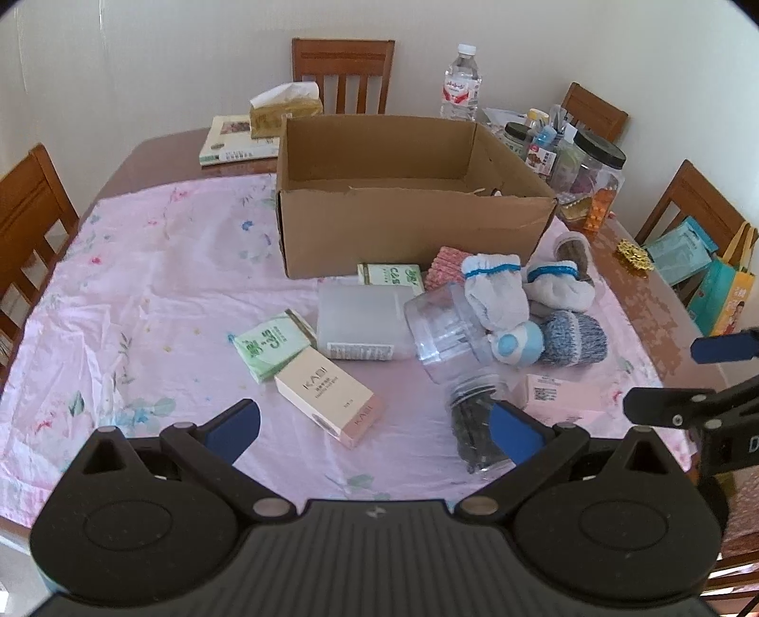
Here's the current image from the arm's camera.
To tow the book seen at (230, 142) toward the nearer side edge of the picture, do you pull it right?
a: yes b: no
b
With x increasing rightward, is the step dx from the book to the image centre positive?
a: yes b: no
a
